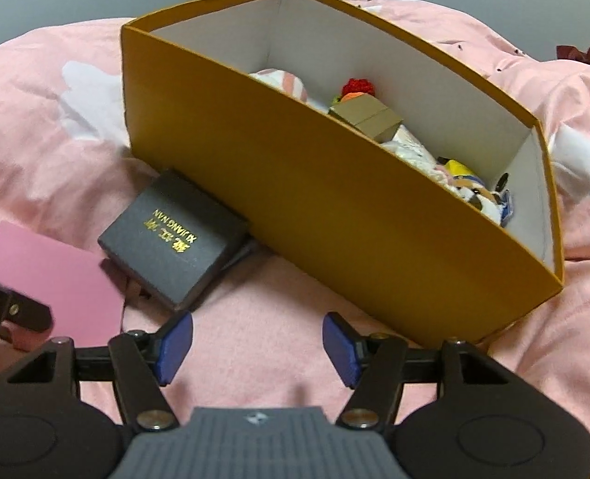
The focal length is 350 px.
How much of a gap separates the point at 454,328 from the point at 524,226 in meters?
0.098

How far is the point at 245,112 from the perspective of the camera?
17.4 cm

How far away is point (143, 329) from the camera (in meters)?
0.216

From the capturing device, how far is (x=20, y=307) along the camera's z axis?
0.144 metres

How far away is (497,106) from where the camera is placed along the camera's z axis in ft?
0.917

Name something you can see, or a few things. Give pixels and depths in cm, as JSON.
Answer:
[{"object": "orange box", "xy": [311, 182], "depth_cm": 18.6}, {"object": "dark gift box", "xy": [171, 243], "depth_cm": 21.7}]

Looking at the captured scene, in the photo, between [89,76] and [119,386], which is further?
[89,76]

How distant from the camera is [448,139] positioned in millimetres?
331

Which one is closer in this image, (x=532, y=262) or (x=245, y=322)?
(x=532, y=262)

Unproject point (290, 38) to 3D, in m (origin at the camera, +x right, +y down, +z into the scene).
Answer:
(-0.001, -0.224, 0.342)

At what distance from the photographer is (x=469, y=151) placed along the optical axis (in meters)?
0.326

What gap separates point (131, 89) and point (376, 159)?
170 millimetres

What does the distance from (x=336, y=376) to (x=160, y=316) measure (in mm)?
124

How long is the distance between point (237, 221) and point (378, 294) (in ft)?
0.347

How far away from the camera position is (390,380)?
7.3cm

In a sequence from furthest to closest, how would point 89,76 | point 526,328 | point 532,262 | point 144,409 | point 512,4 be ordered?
point 512,4 → point 89,76 → point 526,328 → point 532,262 → point 144,409

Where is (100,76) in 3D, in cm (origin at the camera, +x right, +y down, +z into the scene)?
(-17.9, -15.4, 26.3)

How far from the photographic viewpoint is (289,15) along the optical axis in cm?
32.0
